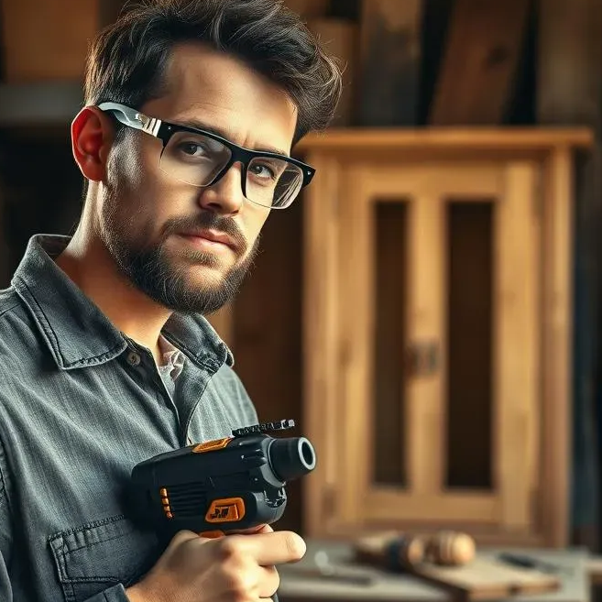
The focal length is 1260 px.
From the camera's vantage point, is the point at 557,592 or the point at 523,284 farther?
the point at 523,284

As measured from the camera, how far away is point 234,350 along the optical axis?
18.8ft

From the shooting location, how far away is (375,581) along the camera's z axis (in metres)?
4.29

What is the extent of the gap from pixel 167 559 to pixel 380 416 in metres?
3.88

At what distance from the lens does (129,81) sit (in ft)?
5.28

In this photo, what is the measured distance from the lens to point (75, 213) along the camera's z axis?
6157 mm

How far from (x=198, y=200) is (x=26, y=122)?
4.25 metres

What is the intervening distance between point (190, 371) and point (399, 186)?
11.0ft

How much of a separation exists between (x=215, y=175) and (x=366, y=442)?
358cm

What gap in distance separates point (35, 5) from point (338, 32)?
53.9 inches

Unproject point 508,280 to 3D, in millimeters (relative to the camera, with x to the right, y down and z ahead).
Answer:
(808, -79, 4946)

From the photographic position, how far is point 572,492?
5.35m

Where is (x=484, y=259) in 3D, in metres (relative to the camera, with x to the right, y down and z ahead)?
(0.75, -0.17, 5.22)

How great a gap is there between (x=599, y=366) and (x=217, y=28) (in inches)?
175

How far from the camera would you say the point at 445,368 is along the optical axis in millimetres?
5104

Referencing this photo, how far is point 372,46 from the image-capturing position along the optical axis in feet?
18.0

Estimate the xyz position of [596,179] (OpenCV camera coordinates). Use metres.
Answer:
(1.30, -0.54, 5.62)

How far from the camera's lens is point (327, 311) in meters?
5.01

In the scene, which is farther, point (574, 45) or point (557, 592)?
point (574, 45)

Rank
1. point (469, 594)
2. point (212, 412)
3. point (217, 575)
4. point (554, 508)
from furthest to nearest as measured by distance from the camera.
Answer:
point (554, 508), point (469, 594), point (212, 412), point (217, 575)

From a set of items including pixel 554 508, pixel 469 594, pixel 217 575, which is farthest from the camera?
pixel 554 508

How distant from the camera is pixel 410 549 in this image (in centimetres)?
436
